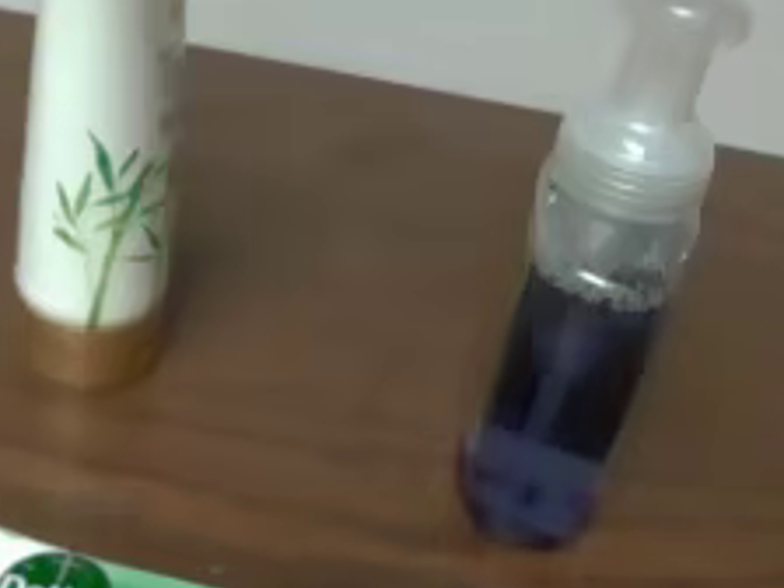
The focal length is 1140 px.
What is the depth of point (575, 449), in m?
0.321
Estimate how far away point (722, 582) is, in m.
0.340
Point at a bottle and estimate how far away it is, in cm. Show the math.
Location: (631, 162)
Edge pixels: (532, 228), (680, 270)
Span in pixels = √((680 − 532)² + (270 − 228)²) = 154 px
Real span ≈ 4.0 cm
Distance = focal length × real span ÷ span in pixels = 1140 × 4.0 ÷ 154 = 29.6 cm
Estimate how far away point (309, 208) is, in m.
0.490
